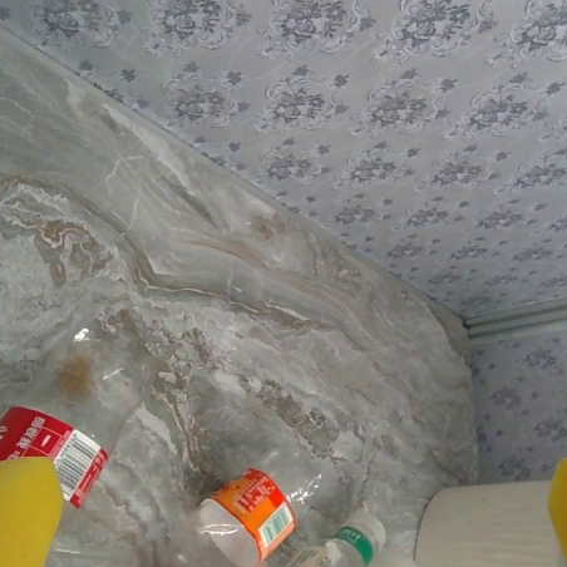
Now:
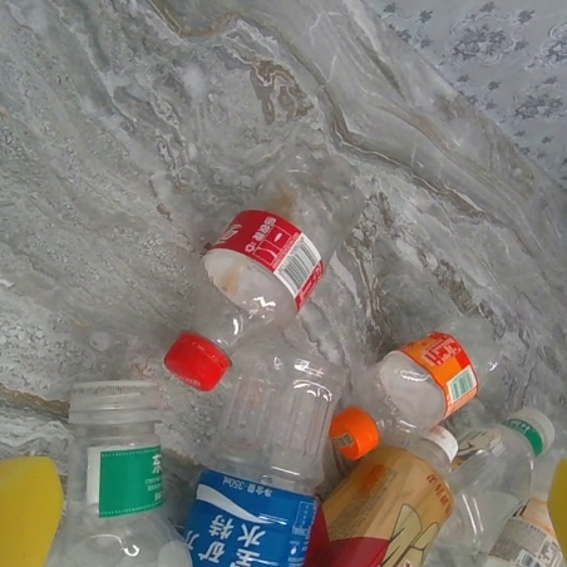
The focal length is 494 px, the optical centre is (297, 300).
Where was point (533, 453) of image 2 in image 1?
[363, 563]
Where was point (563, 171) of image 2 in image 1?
[390, 261]
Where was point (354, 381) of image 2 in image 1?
[171, 535]
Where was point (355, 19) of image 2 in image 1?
[159, 158]
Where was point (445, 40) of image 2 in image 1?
[258, 165]
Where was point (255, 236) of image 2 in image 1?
[19, 443]
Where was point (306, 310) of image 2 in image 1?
[110, 474]
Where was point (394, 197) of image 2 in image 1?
[210, 329]
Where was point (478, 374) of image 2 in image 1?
[294, 508]
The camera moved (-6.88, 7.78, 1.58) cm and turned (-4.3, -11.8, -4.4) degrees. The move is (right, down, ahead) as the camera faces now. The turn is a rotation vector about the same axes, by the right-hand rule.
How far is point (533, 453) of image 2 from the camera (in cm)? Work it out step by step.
Same point in image 1: (363, 563)
Lens distortion: small
With the camera's turn undone = (363, 563) rotated by (4.3, 11.8, 4.4) degrees = (447, 536)
Parallax in x = 447 - 533 = -86 px
Pixels from centre = 447 - 297 = 150 px
Depth = (focal length * move right - pixels from centre * move ahead) / parallax = (494 * (-6.88) - 150 * 1.58) / (-86) = (-3398.72 - 237) / (-86) = -3635.72 / (-86) = 42.3 cm
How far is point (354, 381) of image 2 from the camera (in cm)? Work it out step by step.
Same point in image 1: (171, 535)
Lens distortion: small
With the camera's turn undone = (171, 535) rotated by (4.3, 11.8, 4.4) degrees = (262, 478)
Parallax in y = 478 - 381 = 97 px
Pixels from centre = 478 - 300 = 178 px
Depth = (focal length * move down - pixels from centre * move ahead) / parallax = (494 * 7.78 - 178 * 1.58) / 97 = (3843.32 - 281.24) / 97 = 3562.08 / 97 = 36.7 cm
